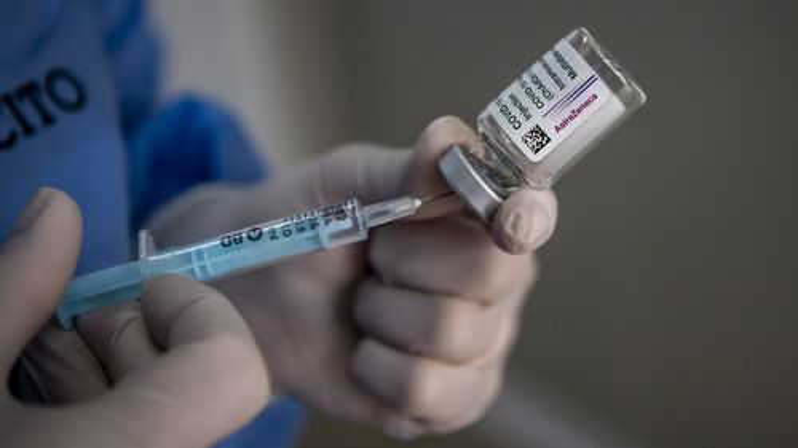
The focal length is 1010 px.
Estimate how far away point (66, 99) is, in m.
0.298
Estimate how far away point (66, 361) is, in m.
0.259
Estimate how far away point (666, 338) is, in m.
0.383
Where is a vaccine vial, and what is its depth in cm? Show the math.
Location: (543, 123)
Opposite edges: (458, 195), (616, 61)
Apparent size = sqrt((616 - 458)**2 + (195 - 61)**2) = 207 px
Actual size ~ 5.1 cm
Depth = focal length * actual size / apparent size = 1010 * 5.1 / 207 = 24.9 cm
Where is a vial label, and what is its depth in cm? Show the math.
Location: (553, 101)
Opposite edges: (505, 131), (597, 75)
Apparent size = sqrt((597 - 505)**2 + (131 - 75)**2) = 108 px
Actual size ~ 2.6 cm
Depth = focal length * actual size / apparent size = 1010 * 2.6 / 108 = 24.3 cm
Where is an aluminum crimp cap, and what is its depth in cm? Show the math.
Location: (468, 184)
Opposite edges: (446, 153), (492, 219)
Apparent size = sqrt((492 - 446)**2 + (219 - 153)**2) = 80 px
Actual size ~ 2.1 cm
Depth = focal length * actual size / apparent size = 1010 * 2.1 / 80 = 26.5 cm
